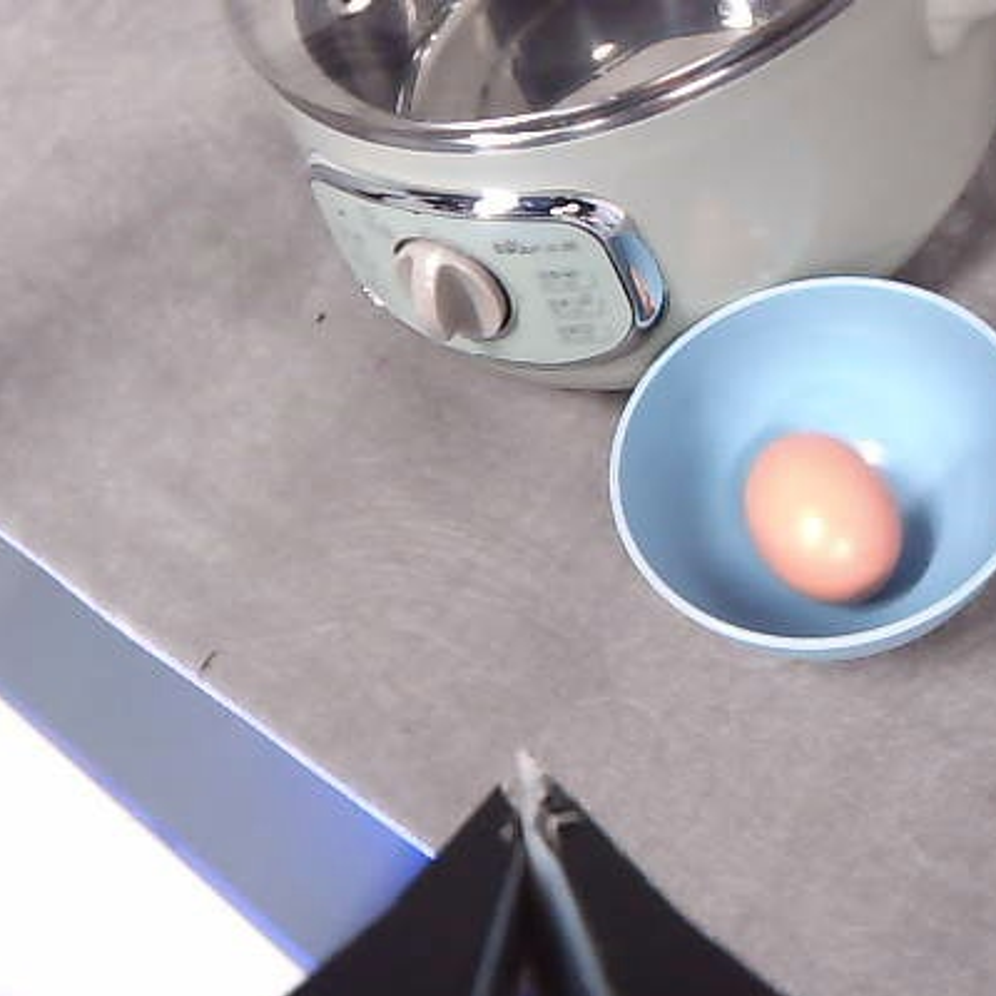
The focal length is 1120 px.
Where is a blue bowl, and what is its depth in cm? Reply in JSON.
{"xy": [872, 362], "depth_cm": 35.1}
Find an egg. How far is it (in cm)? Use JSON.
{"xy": [822, 516], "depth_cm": 33.0}
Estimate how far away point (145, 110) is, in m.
0.577
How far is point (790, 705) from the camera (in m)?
0.351
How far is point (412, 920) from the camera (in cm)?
9.5
